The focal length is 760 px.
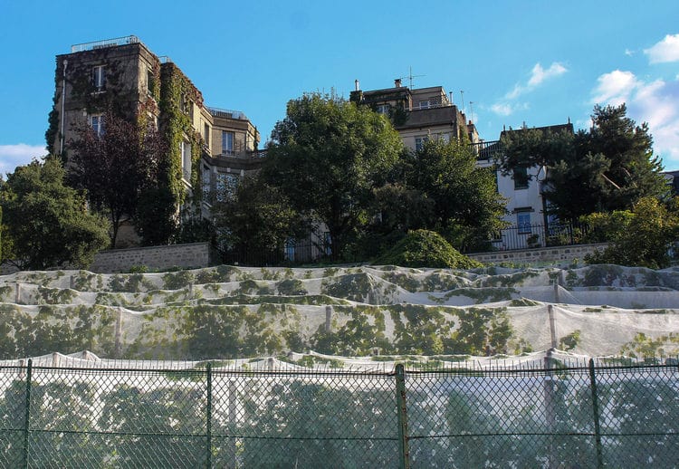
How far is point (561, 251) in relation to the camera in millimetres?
26500

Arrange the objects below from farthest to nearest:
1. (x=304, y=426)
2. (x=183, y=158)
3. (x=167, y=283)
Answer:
(x=183, y=158) > (x=167, y=283) > (x=304, y=426)

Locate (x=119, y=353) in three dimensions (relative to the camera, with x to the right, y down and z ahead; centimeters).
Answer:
(-362, 196, 1242)

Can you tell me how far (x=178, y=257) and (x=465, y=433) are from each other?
23905 millimetres

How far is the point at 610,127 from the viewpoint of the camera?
3186 centimetres

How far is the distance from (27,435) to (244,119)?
125 ft

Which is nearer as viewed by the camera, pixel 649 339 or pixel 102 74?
pixel 649 339

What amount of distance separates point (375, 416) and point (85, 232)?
2202cm

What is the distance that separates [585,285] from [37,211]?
1891cm

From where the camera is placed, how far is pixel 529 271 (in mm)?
17578

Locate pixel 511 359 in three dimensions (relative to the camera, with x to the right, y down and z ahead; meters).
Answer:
(1.84, 1.34, 8.05)

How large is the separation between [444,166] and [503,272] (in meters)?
10.8

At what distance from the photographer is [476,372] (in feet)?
22.4

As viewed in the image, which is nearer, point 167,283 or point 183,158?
point 167,283

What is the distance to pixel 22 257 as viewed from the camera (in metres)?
27.1

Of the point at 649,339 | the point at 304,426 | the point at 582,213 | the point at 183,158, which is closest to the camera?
the point at 304,426

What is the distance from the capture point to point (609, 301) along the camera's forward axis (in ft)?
46.1

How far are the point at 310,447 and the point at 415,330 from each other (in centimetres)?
514

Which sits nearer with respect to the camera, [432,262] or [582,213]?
[432,262]

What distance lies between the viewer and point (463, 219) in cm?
2908

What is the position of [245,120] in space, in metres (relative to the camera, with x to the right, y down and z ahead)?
(-5.47, -6.63, 44.12)

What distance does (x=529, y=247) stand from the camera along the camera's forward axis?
92.2 ft

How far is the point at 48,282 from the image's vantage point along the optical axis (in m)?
20.1
